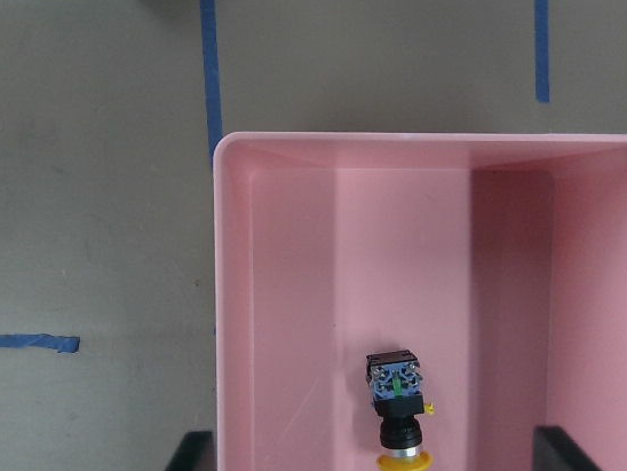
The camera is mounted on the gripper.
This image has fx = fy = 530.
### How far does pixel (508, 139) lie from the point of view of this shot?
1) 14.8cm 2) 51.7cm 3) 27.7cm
3

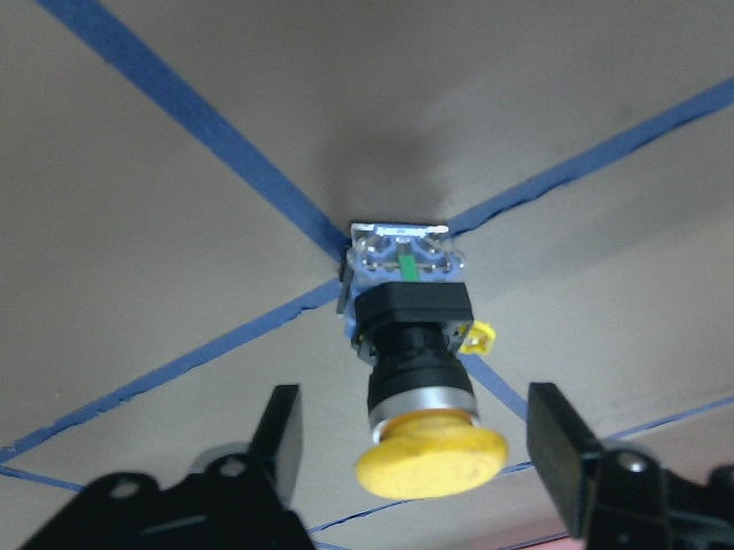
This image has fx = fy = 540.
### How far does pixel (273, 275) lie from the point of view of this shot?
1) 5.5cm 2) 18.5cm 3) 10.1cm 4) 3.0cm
2

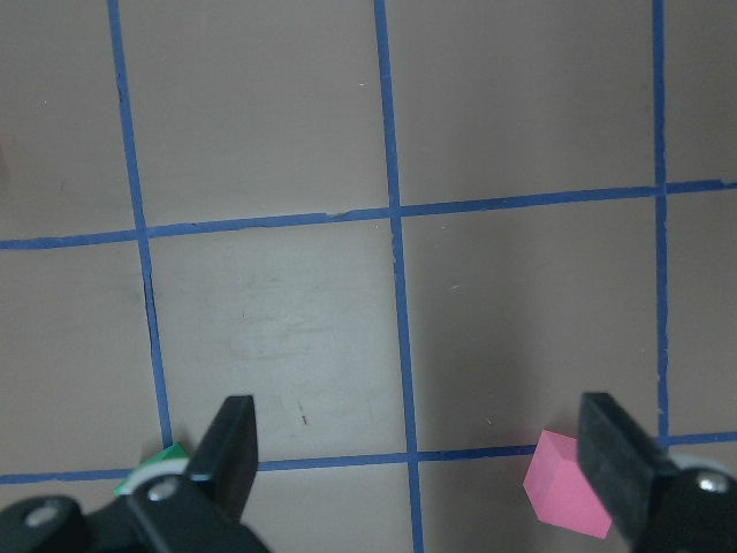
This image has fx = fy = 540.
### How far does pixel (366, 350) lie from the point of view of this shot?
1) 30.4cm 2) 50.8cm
2

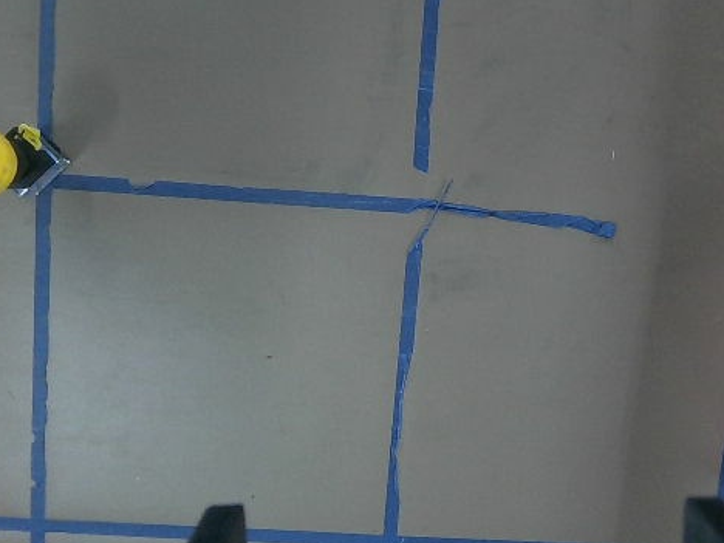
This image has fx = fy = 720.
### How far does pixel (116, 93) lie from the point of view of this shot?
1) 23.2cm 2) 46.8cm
2

